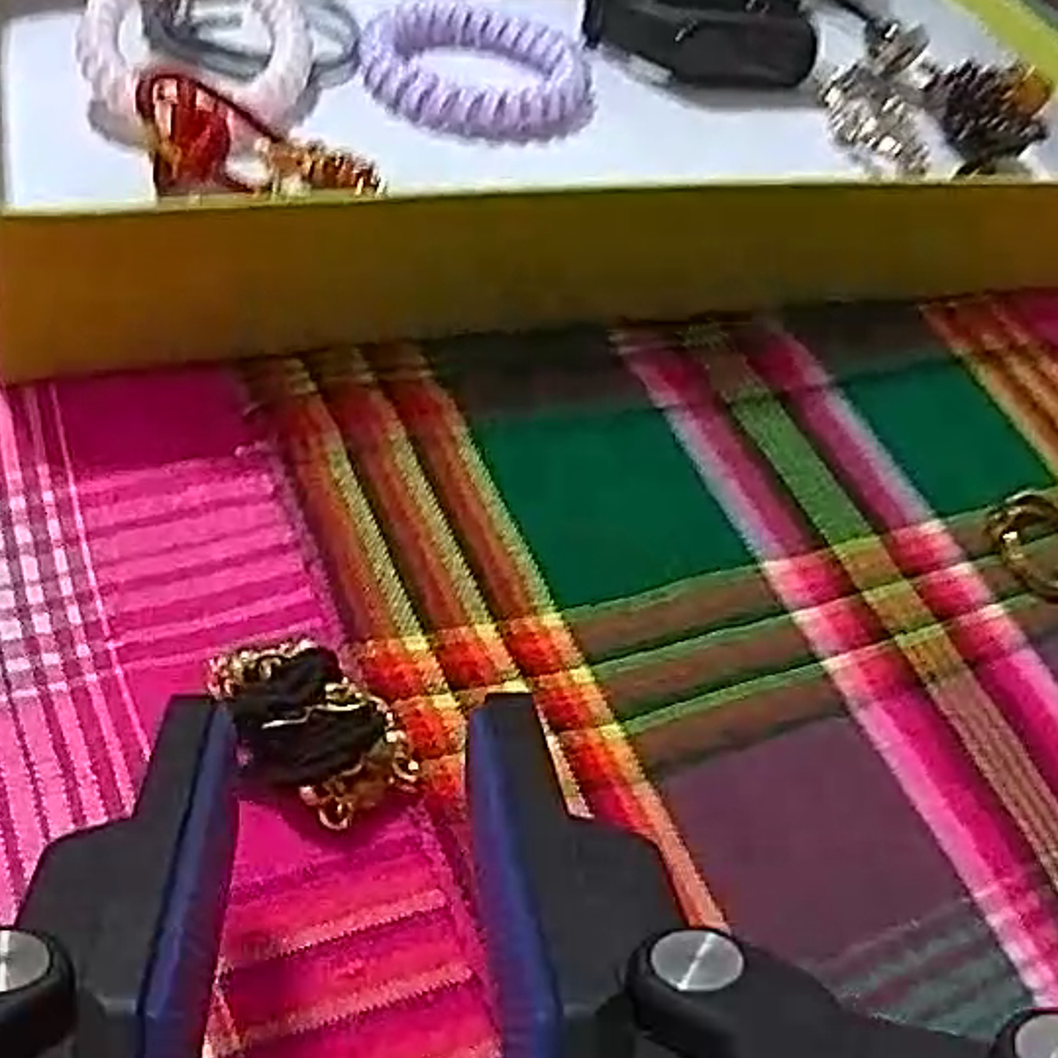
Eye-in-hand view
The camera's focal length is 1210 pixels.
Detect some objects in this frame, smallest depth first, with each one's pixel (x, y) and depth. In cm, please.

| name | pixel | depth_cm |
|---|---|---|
| black gold hair tie | [305, 727] | 14.6 |
| purple coil hair tie | [560, 97] | 26.4 |

